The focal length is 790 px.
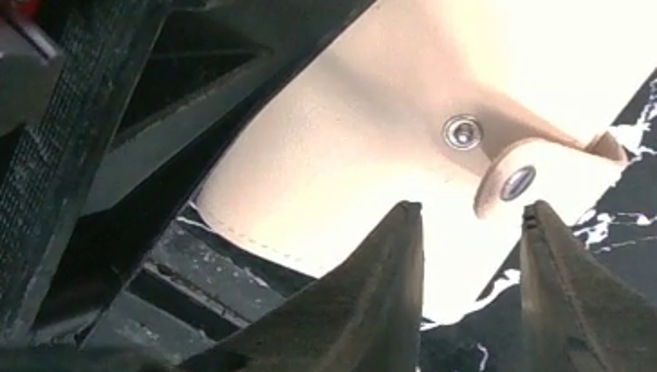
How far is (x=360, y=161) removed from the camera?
18.2 centimetres

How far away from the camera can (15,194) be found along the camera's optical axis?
0.099 meters

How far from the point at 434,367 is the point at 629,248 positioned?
0.077 metres

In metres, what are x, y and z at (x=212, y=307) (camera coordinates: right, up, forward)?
(-0.034, -0.036, 0.252)

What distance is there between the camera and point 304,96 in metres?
0.176

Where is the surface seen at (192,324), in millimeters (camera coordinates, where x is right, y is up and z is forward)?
(-40, -42, 258)

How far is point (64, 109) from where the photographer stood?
9.1cm

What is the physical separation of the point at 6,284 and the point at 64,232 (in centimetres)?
1.1

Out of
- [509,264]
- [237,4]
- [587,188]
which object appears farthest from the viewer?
[509,264]

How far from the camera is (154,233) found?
13.5 cm

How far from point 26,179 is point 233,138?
49 millimetres

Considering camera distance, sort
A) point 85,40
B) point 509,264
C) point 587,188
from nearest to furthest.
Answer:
point 85,40
point 587,188
point 509,264

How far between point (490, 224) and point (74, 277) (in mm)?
97

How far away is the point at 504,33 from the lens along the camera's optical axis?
159 mm

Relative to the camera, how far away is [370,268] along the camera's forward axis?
108 millimetres

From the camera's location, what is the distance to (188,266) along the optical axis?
0.240 m

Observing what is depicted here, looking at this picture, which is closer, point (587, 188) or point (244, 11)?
point (244, 11)

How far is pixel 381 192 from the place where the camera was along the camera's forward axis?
186 mm

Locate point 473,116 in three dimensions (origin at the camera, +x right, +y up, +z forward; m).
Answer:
(0.032, 0.015, 0.171)

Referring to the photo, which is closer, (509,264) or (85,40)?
(85,40)

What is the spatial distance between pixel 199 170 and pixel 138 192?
0.010 m

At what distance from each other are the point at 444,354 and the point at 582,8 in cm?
13.3
